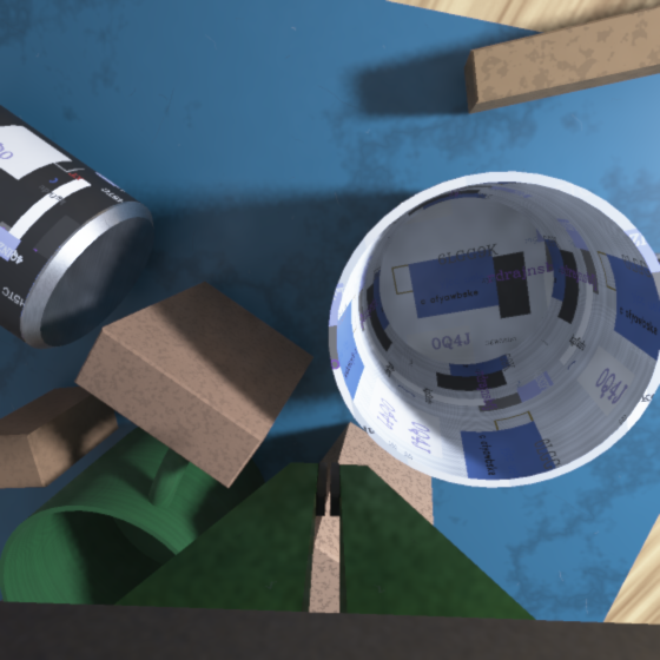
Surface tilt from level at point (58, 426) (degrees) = 90
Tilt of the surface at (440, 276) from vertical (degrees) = 90
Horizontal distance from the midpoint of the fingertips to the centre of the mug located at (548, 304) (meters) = 0.050
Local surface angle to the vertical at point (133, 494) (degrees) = 0
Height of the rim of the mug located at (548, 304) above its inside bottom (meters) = 0.086
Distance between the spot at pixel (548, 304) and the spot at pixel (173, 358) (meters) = 0.156
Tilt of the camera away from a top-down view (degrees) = 19
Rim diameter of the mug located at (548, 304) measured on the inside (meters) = 0.086
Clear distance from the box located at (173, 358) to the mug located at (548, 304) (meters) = 0.033
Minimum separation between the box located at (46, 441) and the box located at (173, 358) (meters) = 0.060
